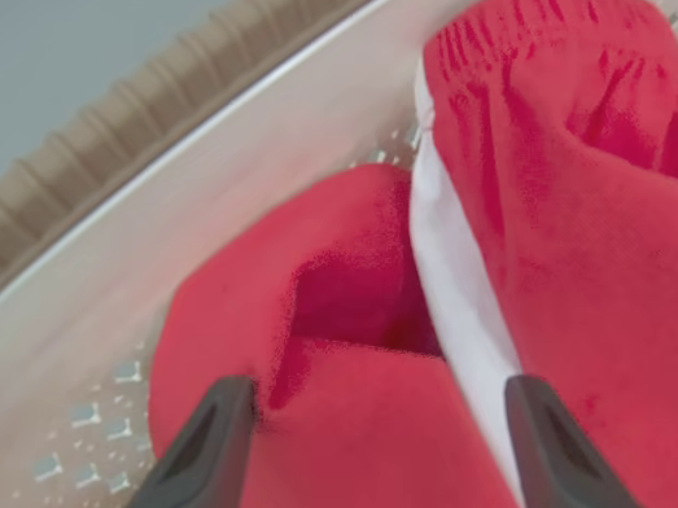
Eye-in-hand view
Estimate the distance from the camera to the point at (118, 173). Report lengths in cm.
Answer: 11.8 cm
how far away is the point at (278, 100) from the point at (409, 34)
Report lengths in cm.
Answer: 3.2 cm
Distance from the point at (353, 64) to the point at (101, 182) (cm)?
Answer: 5.4 cm
